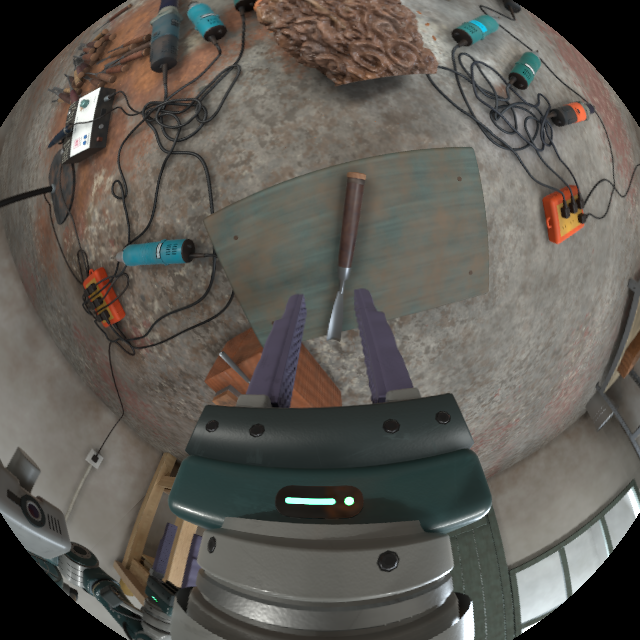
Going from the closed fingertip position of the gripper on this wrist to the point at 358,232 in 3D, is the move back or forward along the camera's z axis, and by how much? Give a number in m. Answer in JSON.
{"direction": "forward", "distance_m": 0.063}

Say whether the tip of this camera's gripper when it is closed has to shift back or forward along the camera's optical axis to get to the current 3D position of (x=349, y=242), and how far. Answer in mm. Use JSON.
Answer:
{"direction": "forward", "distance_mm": 53}

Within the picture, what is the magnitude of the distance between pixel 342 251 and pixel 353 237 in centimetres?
1.9

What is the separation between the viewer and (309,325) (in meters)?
0.292

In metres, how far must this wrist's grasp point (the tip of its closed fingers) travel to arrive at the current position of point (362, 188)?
0.123

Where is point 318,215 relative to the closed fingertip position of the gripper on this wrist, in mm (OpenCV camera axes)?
(-9, -98, 56)

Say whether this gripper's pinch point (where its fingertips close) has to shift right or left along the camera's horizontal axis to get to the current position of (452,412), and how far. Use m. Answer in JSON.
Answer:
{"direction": "right", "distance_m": 0.030}

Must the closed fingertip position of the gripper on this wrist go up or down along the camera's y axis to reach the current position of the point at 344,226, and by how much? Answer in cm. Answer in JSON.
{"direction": "up", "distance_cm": 8.1}

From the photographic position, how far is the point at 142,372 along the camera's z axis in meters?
0.609

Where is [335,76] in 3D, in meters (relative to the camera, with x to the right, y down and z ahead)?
(0.022, -0.342, 0.181)

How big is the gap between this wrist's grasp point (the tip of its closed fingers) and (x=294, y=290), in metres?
0.110

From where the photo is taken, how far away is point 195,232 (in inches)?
15.04

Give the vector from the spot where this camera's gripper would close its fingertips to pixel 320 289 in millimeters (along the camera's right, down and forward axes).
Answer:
(-7, -23, 99)

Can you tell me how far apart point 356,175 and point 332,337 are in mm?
197

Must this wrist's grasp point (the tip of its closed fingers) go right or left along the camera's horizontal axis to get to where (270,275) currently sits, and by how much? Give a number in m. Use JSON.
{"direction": "left", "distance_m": 0.066}

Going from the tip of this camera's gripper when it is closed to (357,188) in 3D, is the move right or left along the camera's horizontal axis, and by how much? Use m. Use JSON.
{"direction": "right", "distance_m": 0.029}

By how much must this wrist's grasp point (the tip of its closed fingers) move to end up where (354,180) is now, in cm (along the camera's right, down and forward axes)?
(2.6, -12.0, 1.9)

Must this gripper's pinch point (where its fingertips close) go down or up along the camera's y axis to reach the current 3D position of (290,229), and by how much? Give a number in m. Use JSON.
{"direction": "up", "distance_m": 0.085}

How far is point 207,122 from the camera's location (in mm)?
261
